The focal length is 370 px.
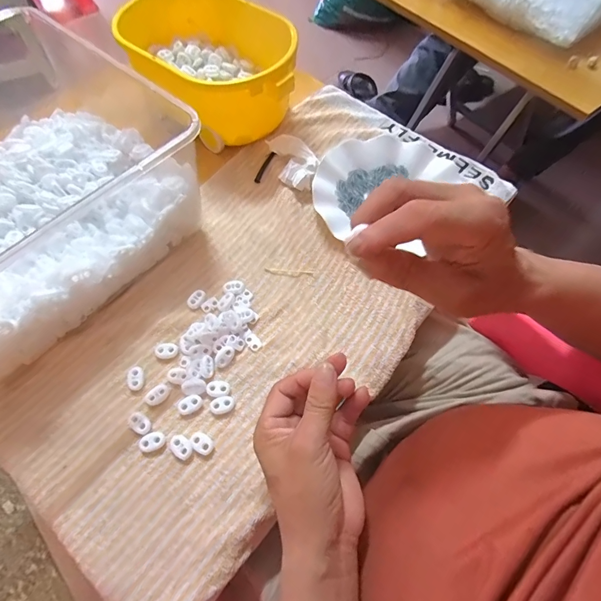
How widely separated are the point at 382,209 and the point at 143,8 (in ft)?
1.661

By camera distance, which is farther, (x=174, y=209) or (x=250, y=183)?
(x=250, y=183)

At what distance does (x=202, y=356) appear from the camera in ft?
1.206

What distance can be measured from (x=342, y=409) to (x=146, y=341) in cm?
20.9

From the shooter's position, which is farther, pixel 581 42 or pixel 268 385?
pixel 581 42

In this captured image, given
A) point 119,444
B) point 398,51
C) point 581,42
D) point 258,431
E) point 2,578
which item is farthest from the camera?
point 398,51

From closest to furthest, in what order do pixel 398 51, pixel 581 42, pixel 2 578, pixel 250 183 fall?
pixel 250 183 < pixel 581 42 < pixel 2 578 < pixel 398 51

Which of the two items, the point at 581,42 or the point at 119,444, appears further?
the point at 581,42

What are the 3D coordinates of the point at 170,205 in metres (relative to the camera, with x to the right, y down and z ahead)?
(-0.128, -0.093, 0.366)

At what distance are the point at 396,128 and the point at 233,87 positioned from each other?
0.237 meters

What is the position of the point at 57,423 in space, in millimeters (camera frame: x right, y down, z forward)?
(-223, 113, 343)

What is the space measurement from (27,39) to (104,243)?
141.0 cm

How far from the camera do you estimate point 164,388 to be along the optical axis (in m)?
0.356

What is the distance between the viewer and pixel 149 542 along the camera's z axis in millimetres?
304

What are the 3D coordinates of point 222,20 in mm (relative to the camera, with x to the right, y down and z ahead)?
(-107, -385, 513)

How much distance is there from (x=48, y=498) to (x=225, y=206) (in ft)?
1.116

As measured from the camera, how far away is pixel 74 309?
352 millimetres

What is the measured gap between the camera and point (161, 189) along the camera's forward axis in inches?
14.31

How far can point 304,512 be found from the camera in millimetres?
244

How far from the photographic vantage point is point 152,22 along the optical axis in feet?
1.690

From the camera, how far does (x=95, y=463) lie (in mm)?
329

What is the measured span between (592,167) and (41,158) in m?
1.736

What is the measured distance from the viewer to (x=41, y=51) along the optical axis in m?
1.288
